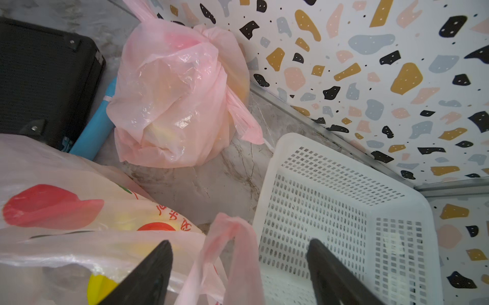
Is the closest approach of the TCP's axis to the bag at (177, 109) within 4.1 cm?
nope
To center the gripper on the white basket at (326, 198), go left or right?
right
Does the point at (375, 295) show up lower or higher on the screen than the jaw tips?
lower
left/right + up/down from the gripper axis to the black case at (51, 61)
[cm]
31.6 to the left; 8.6 up
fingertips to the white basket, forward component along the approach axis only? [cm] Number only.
25.1
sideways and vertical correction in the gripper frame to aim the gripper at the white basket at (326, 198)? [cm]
19.9 to the right; 18.3 down
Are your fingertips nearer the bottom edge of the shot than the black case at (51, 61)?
yep
